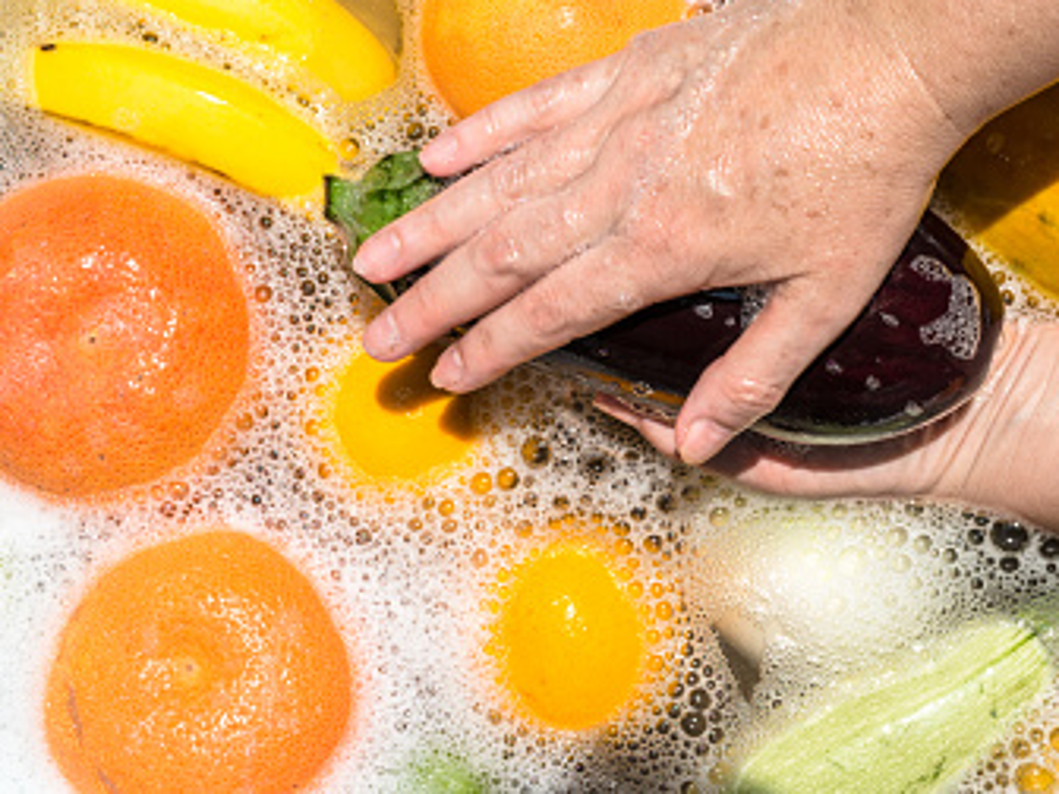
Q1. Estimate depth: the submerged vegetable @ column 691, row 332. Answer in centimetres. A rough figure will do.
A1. 60 cm

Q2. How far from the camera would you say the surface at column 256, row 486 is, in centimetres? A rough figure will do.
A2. 70 cm

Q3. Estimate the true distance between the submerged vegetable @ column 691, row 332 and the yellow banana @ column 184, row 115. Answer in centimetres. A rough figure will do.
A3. 20 cm

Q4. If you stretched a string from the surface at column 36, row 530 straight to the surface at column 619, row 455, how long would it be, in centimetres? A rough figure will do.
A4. 19 cm

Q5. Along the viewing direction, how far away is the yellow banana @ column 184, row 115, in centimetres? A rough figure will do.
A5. 68 cm

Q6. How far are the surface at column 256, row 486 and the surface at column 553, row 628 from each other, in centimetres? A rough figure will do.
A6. 11 cm

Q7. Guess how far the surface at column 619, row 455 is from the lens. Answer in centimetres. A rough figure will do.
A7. 71 cm

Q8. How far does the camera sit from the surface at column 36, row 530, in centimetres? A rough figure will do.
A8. 69 cm

